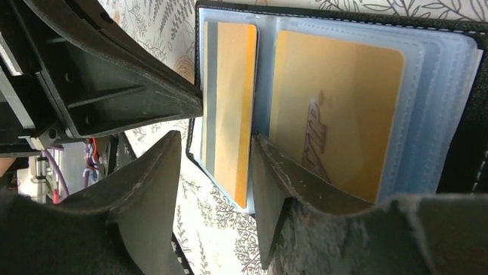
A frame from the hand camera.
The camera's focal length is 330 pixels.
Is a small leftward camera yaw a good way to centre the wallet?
no
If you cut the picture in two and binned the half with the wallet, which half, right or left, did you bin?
right
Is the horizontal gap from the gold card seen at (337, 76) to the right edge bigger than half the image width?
no
